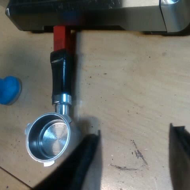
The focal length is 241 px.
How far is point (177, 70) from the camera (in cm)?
27.3
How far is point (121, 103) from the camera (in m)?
0.29
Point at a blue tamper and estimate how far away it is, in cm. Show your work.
Pixel: (8, 90)
Edges: (11, 76), (11, 104)
Size in the image = 104 - 76 = 28 px
True size ~ 4.9 cm
Depth = focal length * true size / size in the image = 241 * 4.9 / 28 = 42.2 cm
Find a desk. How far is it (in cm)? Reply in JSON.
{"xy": [158, 78], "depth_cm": 28.1}
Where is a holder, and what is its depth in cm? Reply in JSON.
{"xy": [49, 136], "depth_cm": 30.4}
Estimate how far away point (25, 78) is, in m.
0.41
